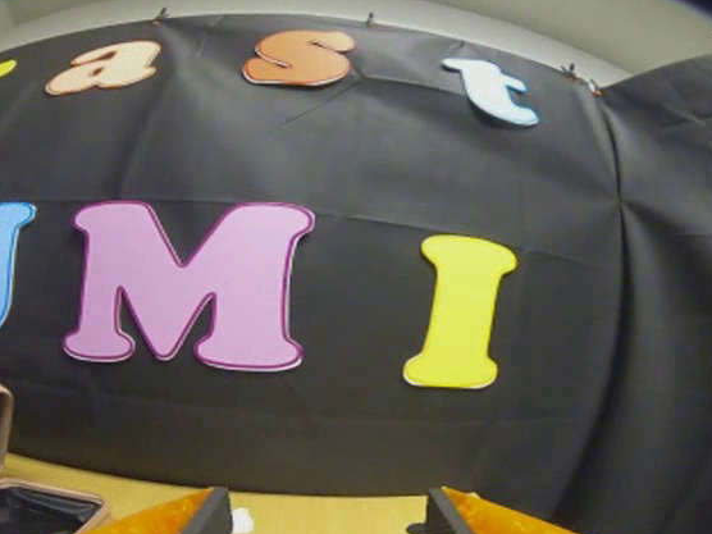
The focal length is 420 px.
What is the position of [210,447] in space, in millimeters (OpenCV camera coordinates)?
(-232, 318, 555)

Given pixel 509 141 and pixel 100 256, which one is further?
pixel 509 141

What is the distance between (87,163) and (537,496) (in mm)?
1138

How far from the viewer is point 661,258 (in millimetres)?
703

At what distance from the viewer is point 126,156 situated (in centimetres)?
55.5

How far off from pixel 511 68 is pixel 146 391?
988 millimetres

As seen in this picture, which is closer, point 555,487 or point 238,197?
point 238,197

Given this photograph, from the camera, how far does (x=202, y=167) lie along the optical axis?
0.576m

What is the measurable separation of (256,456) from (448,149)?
2.187 feet

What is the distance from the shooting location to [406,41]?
0.699 metres

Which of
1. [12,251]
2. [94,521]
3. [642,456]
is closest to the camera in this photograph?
[94,521]

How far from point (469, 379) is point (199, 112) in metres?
0.671

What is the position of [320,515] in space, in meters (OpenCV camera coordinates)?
(-0.053, 0.457, 0.548)

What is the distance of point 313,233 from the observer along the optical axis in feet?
1.962

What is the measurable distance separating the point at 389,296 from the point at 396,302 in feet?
0.050

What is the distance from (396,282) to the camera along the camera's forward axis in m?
0.620

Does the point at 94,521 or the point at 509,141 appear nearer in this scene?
the point at 94,521

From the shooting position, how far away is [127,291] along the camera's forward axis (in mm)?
527

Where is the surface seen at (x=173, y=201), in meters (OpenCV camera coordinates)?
(-0.266, -0.121, 0.560)

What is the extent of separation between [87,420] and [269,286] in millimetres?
395

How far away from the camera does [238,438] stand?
1.845ft

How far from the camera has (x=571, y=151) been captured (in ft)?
2.437

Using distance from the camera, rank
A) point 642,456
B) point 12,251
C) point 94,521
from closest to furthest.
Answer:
point 94,521 → point 12,251 → point 642,456
